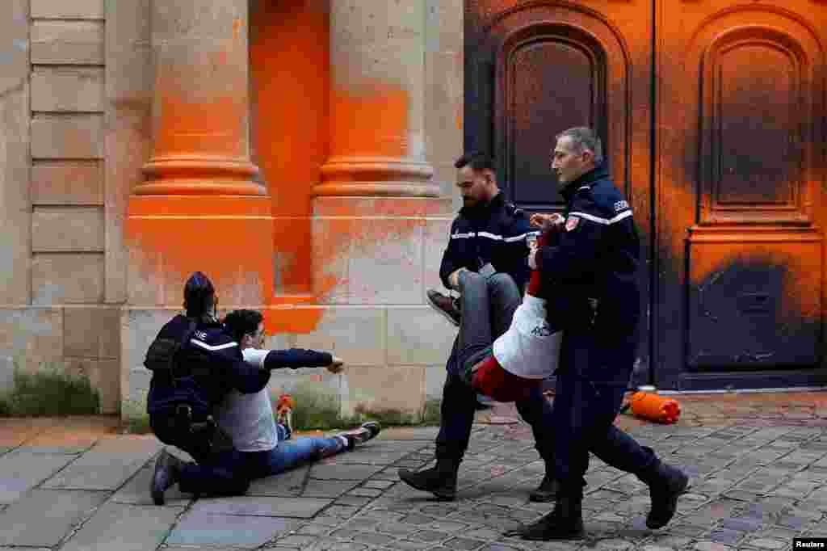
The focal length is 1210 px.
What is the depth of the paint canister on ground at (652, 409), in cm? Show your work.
Edges: (629, 402), (681, 411)
True span ≈ 35.6 cm
Span in the image = √((681 − 629)² + (411 − 402)²) = 53 px
Depth = focal length × true span / span in the image = 1210 × 35.6 / 53 = 812.8 cm
